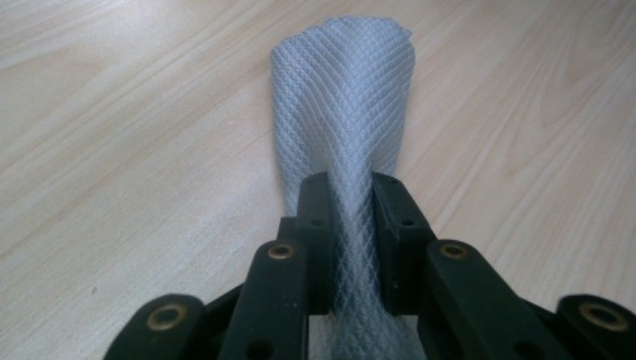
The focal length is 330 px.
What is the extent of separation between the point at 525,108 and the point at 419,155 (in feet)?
0.237

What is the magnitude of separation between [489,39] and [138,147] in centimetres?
19.6

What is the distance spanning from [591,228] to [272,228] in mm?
146

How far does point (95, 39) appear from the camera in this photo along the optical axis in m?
0.150

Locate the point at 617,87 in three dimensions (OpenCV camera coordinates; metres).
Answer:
(0.174, -0.054, 0.188)

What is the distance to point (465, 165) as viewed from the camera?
152mm

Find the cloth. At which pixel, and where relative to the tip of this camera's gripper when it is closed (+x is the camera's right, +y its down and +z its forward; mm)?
[341,90], offset (-3, -35, -14)

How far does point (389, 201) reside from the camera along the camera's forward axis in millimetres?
81

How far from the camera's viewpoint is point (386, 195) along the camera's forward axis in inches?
3.29

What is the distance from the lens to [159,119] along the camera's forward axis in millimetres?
139

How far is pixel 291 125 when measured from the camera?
112mm

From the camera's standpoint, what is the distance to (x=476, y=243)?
0.452 ft

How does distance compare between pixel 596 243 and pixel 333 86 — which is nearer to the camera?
pixel 333 86

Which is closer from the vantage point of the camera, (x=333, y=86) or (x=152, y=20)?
(x=333, y=86)

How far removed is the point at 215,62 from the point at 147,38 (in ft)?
0.113

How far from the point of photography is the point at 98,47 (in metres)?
0.148

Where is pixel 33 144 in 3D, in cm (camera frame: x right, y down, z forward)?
(-11.2, -1.4, 12.7)

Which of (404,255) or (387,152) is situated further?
(387,152)
